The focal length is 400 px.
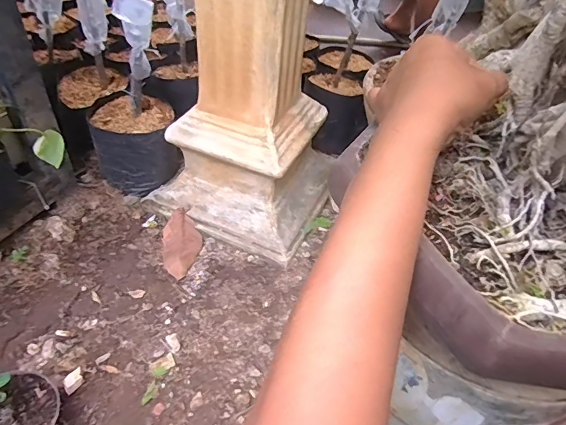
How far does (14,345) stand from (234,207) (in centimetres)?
43.9

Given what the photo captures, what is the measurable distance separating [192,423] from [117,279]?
11.66 inches

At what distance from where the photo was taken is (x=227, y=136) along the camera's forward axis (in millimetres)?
748

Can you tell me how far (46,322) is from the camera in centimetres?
67.0

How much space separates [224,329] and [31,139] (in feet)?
1.531

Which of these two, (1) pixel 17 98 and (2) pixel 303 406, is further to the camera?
(1) pixel 17 98

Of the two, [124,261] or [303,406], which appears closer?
[303,406]

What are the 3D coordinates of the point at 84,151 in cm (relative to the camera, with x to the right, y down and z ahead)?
(-44.1, -13.7, 90.1)

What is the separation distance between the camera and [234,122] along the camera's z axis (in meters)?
0.748

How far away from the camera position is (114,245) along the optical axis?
2.647ft

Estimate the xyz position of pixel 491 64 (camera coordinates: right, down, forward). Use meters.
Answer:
(0.295, -0.209, 0.573)

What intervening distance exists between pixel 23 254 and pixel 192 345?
37.0 centimetres

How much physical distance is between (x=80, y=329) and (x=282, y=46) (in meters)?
0.571

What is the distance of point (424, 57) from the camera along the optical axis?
0.275 meters

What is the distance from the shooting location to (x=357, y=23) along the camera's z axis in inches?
34.93

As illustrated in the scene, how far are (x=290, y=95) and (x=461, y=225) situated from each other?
0.567 meters

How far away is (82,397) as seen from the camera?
1.997 feet

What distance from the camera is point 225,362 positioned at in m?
0.664

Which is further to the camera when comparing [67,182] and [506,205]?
[67,182]

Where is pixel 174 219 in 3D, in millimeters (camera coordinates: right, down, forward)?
(-227, 14, 849)

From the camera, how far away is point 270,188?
784 millimetres

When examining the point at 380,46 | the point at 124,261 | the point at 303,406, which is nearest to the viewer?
the point at 303,406

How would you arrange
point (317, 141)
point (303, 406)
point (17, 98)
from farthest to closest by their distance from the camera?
1. point (317, 141)
2. point (17, 98)
3. point (303, 406)
